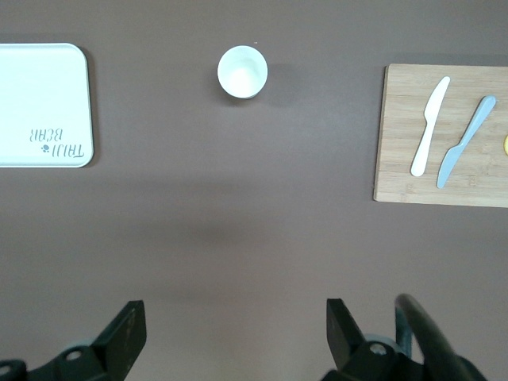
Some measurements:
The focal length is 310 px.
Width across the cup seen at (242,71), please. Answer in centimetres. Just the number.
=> 7.7
